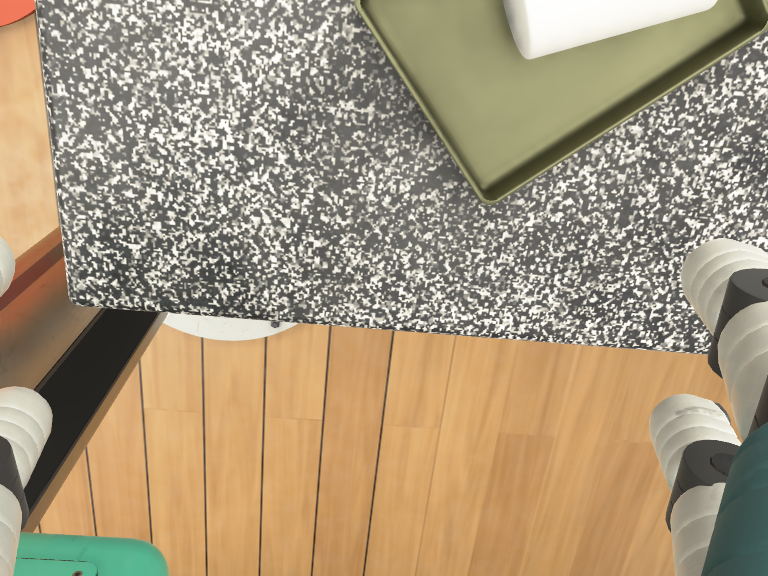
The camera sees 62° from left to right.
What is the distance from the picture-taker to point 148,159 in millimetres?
388

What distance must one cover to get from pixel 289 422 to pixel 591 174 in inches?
44.29

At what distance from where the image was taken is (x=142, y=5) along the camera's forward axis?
35.2 cm

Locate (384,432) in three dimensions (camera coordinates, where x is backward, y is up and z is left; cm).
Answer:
(-142.5, -32.2, -0.1)

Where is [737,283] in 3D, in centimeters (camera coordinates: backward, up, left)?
(-10.5, 0.1, -5.8)

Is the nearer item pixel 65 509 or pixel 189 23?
pixel 189 23

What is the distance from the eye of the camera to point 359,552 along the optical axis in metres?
1.57

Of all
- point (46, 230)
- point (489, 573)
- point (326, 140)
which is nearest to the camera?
point (326, 140)

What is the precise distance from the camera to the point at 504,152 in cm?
38.8

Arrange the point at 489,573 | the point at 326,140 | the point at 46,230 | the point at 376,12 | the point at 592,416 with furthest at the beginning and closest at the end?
the point at 489,573
the point at 592,416
the point at 46,230
the point at 326,140
the point at 376,12

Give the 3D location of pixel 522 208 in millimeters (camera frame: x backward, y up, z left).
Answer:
(-407, 50, -88)

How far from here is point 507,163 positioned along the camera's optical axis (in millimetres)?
391

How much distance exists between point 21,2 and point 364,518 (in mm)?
1248

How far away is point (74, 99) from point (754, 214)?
42.5 cm

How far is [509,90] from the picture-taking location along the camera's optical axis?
37.3cm

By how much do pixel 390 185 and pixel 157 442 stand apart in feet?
3.98

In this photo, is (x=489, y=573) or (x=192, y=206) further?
(x=489, y=573)

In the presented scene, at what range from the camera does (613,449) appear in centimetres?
146.0

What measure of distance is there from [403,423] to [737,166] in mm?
1099

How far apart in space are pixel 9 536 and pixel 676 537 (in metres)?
0.11

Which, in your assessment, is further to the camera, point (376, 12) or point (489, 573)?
point (489, 573)

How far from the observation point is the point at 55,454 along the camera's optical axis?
2.090 feet

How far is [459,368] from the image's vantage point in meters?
1.36
